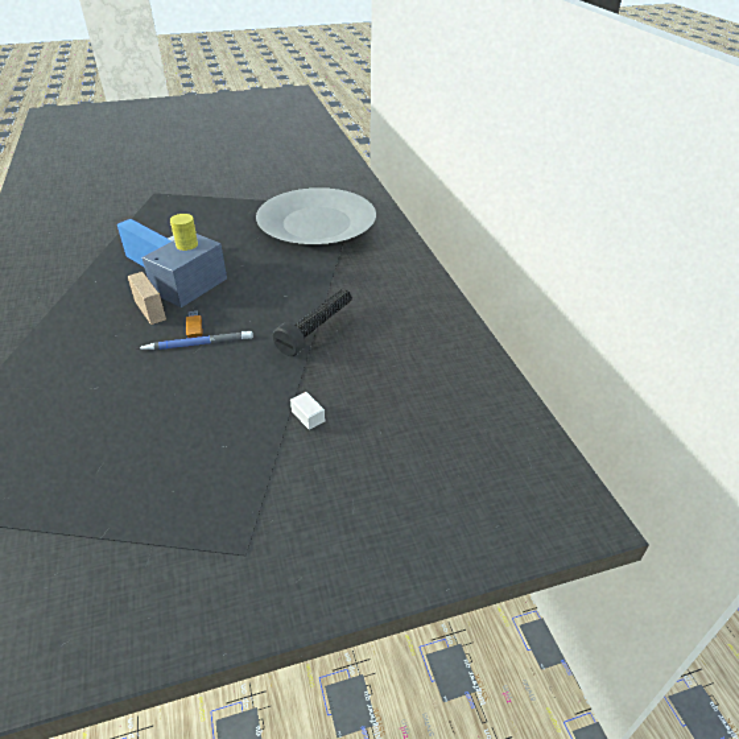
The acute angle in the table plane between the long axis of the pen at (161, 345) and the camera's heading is 78 degrees.
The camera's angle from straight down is 49 degrees.
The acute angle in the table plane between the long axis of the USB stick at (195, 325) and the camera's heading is 15 degrees.
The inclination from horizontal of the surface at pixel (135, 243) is 89 degrees.
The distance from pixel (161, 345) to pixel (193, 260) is 12 cm.
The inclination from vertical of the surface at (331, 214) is 89 degrees.
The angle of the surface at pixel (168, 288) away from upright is 0 degrees.
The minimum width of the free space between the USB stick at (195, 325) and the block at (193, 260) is 2 cm.
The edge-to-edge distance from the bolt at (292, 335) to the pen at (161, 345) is 4 cm.
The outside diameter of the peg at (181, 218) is 3 cm.
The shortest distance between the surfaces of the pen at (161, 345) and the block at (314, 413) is 13 cm.
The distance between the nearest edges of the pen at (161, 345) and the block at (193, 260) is 8 cm.
